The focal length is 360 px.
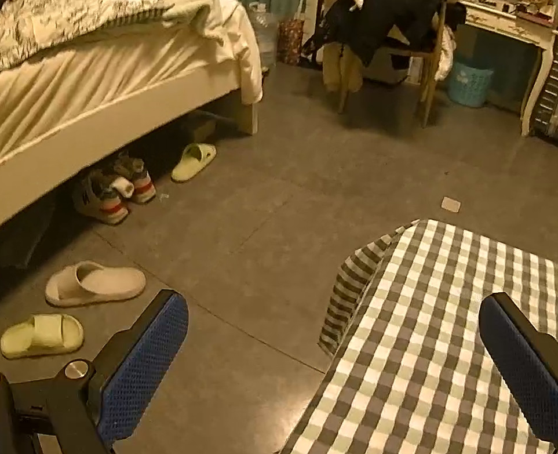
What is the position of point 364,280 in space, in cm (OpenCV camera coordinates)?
(10.3, 6.7, 42.4)

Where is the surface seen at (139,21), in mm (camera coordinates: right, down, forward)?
(-418, -558, 832)

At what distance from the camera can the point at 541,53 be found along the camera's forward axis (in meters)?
1.50

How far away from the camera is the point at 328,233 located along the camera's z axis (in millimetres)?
1111

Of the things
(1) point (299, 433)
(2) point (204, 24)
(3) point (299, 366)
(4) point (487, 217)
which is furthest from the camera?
(4) point (487, 217)

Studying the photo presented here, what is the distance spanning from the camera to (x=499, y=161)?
1526 mm

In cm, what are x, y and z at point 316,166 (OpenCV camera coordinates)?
(14.9, -24.1, 140.9)

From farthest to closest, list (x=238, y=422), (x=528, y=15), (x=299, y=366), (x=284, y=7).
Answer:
(x=284, y=7), (x=528, y=15), (x=299, y=366), (x=238, y=422)

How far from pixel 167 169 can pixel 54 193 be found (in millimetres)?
472

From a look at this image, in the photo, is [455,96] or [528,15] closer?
[528,15]

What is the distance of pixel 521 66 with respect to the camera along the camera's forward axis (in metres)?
1.81

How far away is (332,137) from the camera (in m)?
1.61

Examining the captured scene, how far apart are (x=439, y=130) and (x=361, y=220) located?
981 millimetres

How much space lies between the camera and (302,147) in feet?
5.02

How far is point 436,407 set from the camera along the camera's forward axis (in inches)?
7.49

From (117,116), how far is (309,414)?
0.98m

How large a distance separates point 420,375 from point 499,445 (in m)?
0.07

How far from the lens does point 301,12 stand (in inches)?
105.16

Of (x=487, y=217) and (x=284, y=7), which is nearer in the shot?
(x=487, y=217)

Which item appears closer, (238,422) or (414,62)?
(238,422)

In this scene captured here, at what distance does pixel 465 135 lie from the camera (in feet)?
5.64

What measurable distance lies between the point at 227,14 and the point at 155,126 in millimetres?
489

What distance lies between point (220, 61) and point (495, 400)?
1269 mm
